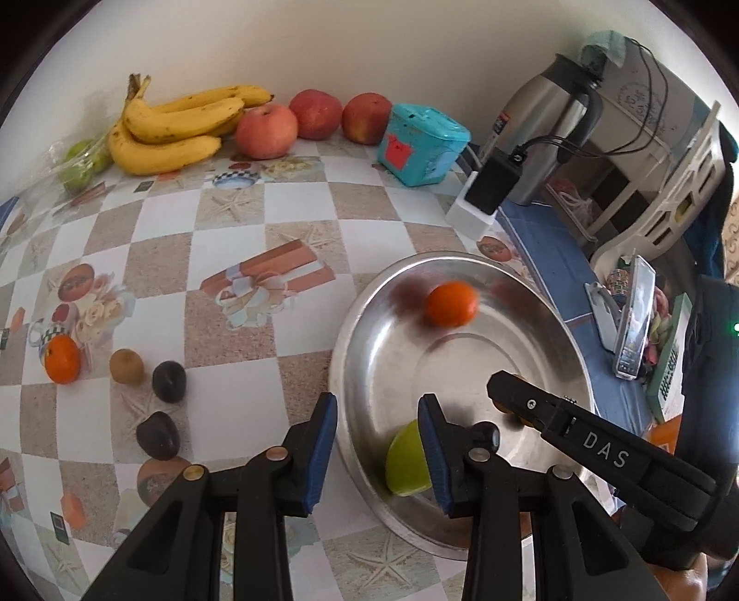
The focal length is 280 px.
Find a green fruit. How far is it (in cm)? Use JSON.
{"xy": [406, 470], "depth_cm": 14.2}
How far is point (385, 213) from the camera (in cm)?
27.8
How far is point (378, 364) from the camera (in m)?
0.200
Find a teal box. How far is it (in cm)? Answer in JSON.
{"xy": [421, 143], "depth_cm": 26.0}
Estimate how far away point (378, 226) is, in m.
0.264
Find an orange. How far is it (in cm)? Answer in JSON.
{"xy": [452, 303], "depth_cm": 20.8}
